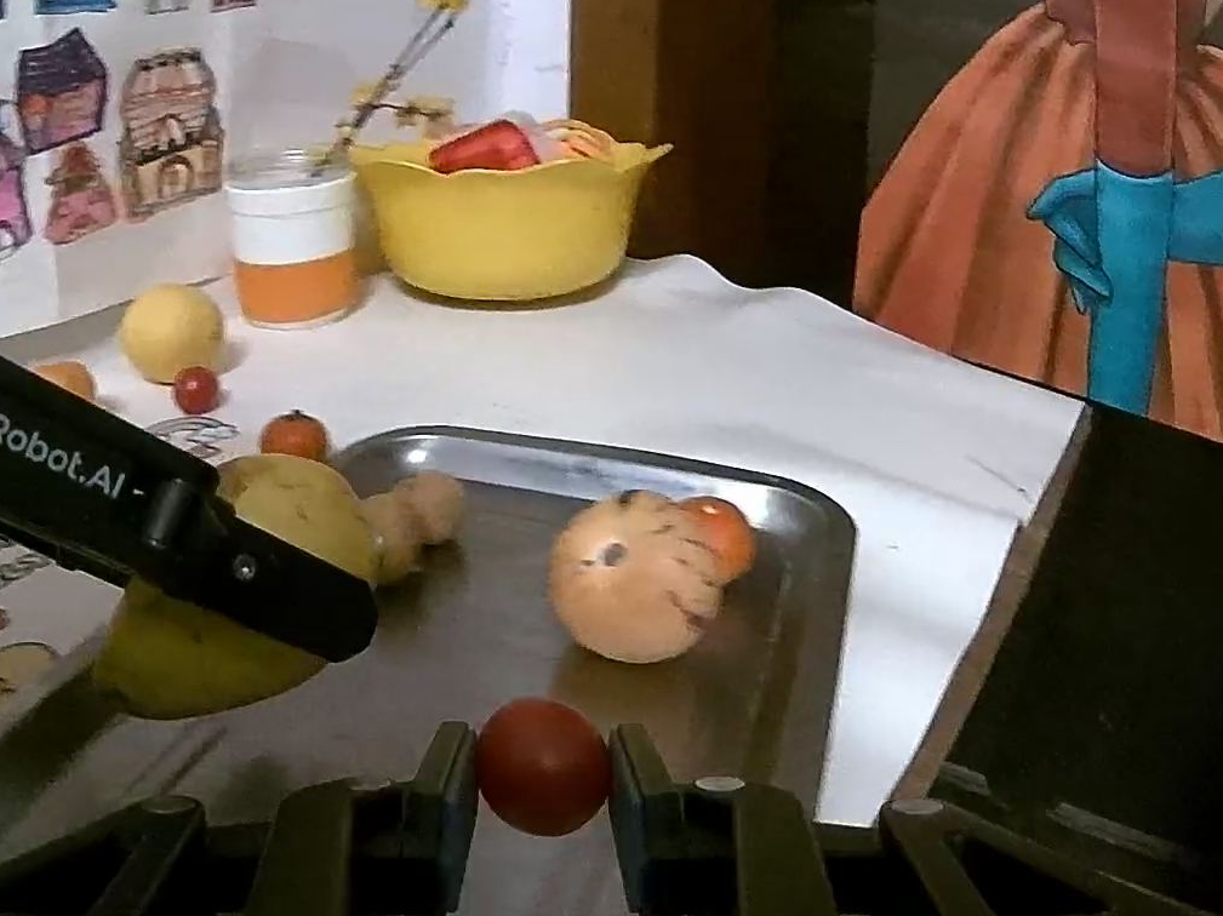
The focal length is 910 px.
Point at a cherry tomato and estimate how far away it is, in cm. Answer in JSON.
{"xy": [542, 757], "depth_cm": 13.2}
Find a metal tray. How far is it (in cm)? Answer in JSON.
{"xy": [468, 637], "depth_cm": 28.0}
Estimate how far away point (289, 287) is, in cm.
53.7
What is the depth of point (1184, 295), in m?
0.63
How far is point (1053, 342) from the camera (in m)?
0.72
